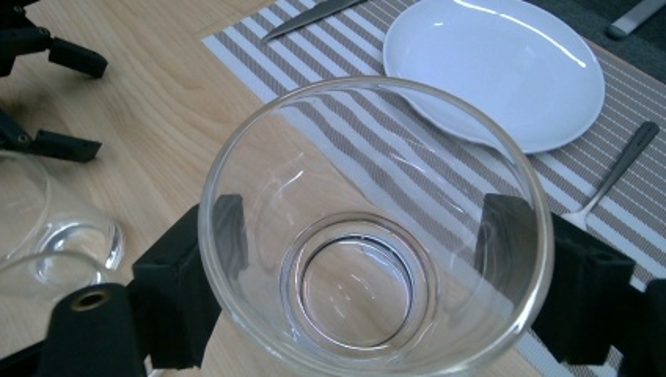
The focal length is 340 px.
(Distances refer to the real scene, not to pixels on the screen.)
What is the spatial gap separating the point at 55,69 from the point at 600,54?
21.29 inches

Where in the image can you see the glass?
[369,228]

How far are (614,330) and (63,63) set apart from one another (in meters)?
0.397

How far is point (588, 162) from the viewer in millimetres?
290

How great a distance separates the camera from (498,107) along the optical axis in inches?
12.21

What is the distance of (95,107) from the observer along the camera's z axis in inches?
12.10

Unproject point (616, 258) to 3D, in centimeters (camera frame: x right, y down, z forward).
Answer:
(5.4, 1.3, 6.5)

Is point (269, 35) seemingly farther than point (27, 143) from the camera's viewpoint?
Yes

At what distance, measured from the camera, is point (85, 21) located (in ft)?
1.161

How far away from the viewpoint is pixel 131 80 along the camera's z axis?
1.052 feet

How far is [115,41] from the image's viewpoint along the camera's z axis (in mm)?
342

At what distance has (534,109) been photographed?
310 mm

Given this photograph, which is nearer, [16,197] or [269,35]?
[16,197]

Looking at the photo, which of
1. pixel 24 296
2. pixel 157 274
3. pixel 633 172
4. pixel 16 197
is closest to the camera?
pixel 157 274

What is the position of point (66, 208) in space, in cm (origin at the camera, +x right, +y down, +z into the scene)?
(-20.3, 1.5, 25.8)

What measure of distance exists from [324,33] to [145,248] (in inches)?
10.35

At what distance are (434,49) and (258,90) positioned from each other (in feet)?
0.585

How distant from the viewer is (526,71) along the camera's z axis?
330mm
